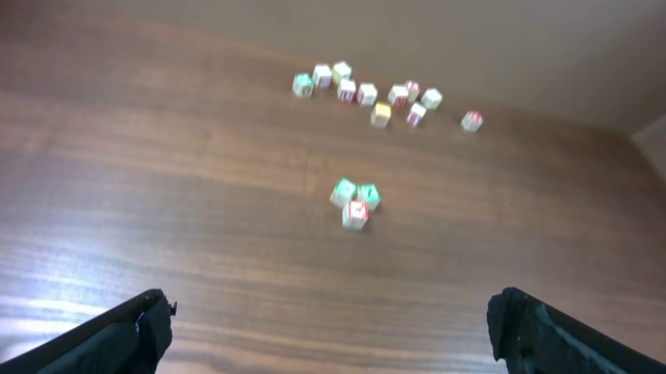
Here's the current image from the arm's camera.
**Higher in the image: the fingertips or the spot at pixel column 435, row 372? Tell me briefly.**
The fingertips are higher in the image.

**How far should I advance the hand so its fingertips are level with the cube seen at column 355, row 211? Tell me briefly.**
I'd say 36.8 centimetres.

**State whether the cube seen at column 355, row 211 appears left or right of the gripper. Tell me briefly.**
Should be right.

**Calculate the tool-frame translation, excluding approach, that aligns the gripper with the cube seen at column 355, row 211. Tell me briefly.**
The gripper should go 3.2 centimetres right and 18.1 centimetres down.

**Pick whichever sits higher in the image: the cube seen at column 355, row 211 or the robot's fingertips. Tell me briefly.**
The cube seen at column 355, row 211 is higher in the image.

